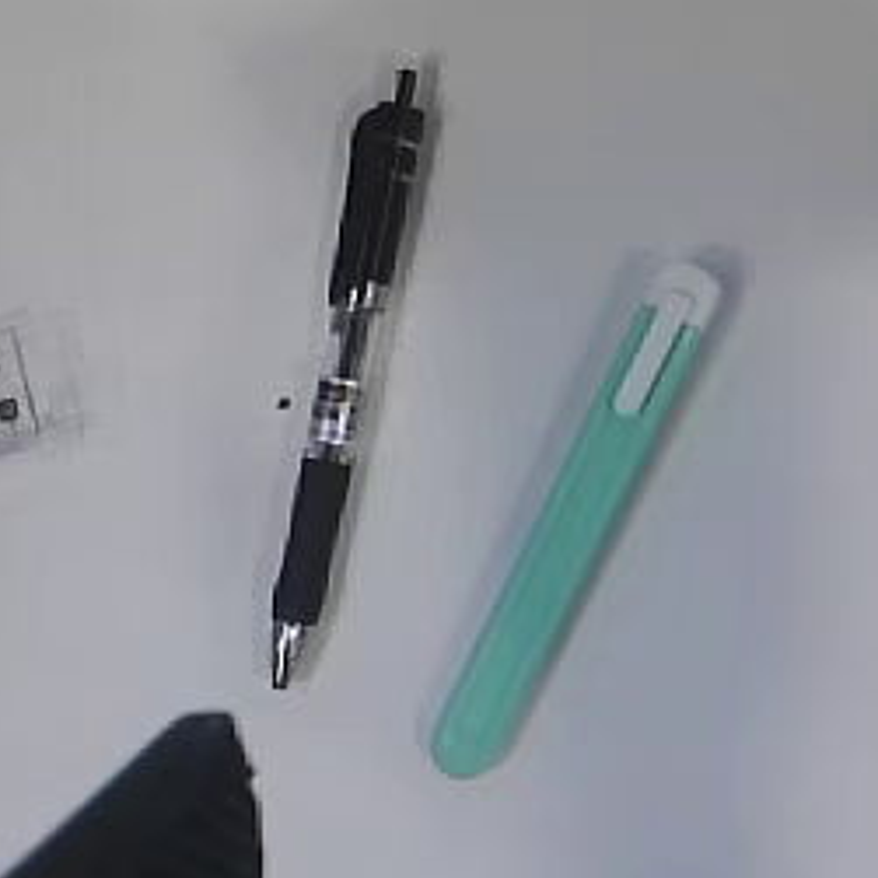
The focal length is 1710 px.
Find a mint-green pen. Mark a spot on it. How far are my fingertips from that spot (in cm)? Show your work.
Where the fingertips would meet: at (631, 760), depth ~ 12.1 cm
Mint-green pen: at (631, 411), depth ~ 38.2 cm
Forward = object depth - fingertip depth = 38.2 - 12.1 = 26.1 cm
Right of the fingertips ~ -0.3 cm
Down from the fingertips ~ -2.3 cm
Distance = sqrt(forward**2 + right**2 + down**2) = sqrt(26.1**2 + (-0.3)**2 + (-2.3)**2) = 26.2 cm
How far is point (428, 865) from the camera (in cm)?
39.5
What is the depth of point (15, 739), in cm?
41.3
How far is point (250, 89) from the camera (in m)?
0.415
